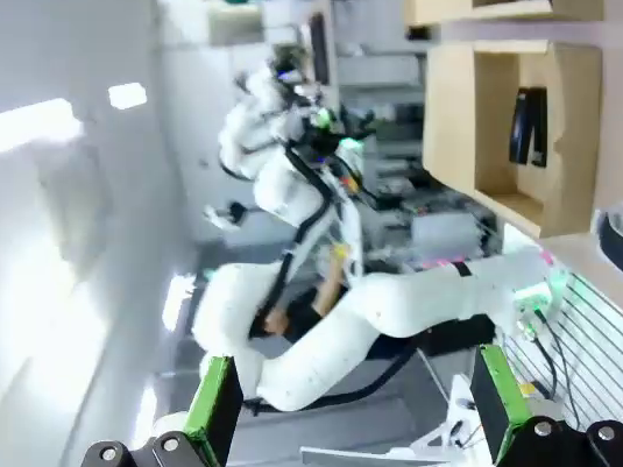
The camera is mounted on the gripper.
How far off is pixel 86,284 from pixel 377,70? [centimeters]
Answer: 272.0 centimeters
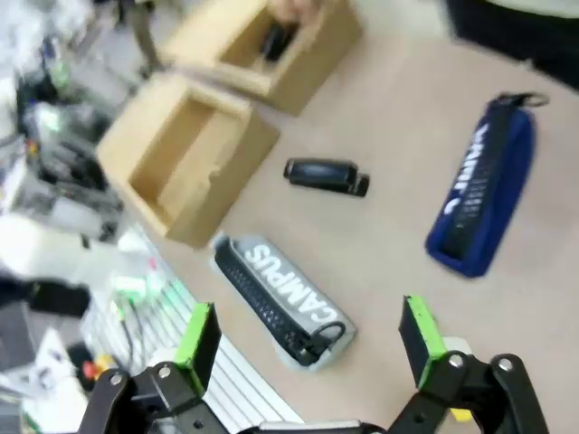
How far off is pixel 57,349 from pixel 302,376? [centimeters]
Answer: 78.2 centimeters
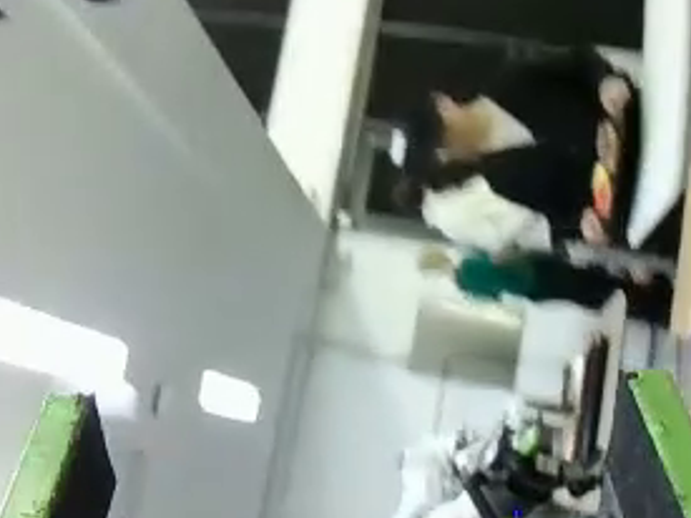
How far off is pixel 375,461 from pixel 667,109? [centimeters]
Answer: 447.1 centimeters
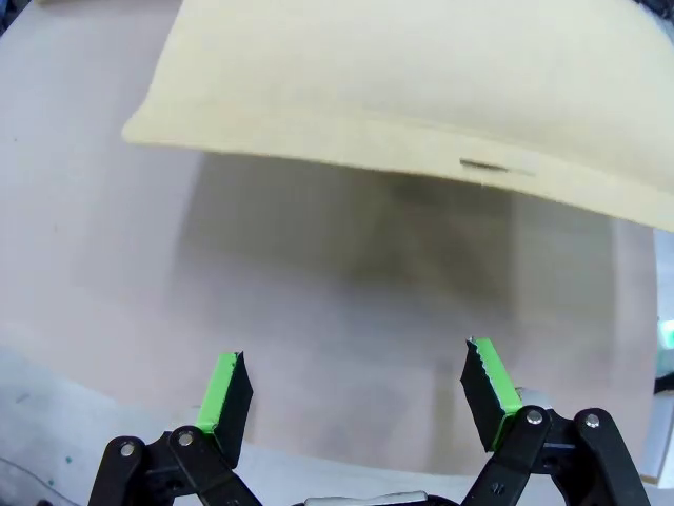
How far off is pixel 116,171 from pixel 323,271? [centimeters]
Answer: 13.7 centimeters
